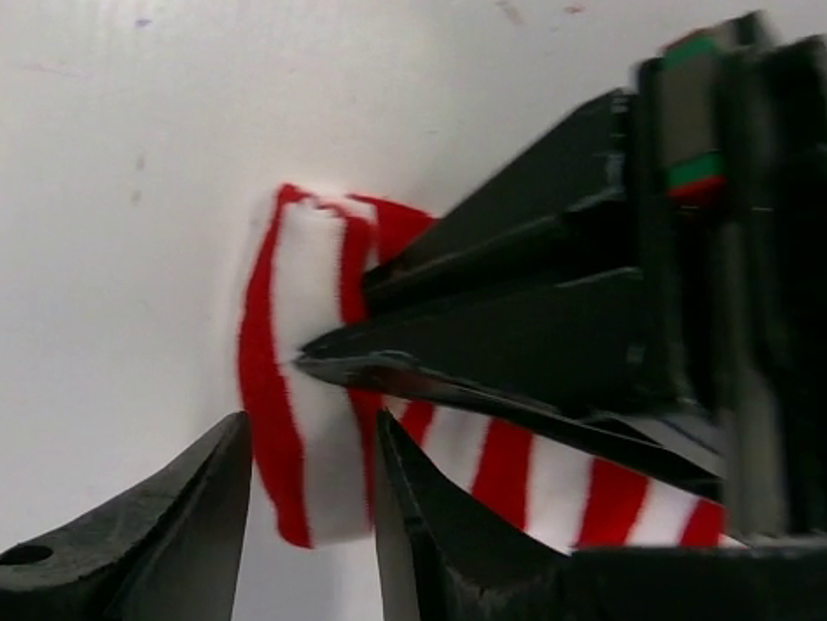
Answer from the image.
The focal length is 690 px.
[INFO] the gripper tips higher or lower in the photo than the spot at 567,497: higher
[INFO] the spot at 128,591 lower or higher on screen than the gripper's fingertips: lower
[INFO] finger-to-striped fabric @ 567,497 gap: 0.085 meters
